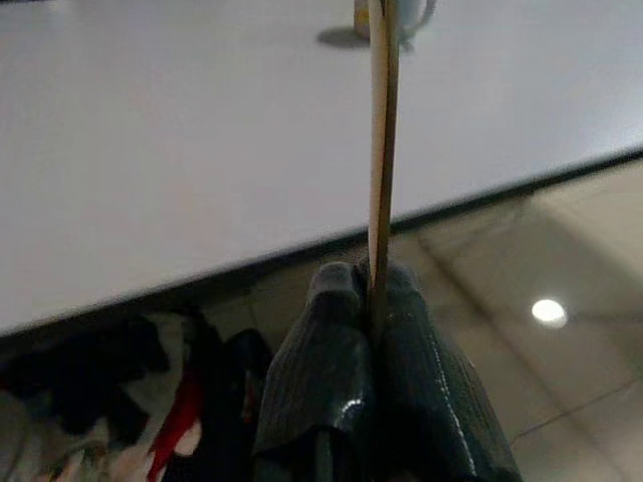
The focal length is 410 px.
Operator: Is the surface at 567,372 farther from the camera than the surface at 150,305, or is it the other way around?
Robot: surface at 567,372
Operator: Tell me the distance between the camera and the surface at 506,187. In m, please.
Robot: 0.244
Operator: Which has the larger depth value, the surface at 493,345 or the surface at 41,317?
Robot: surface at 493,345
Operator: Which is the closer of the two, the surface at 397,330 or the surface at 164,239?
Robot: surface at 397,330
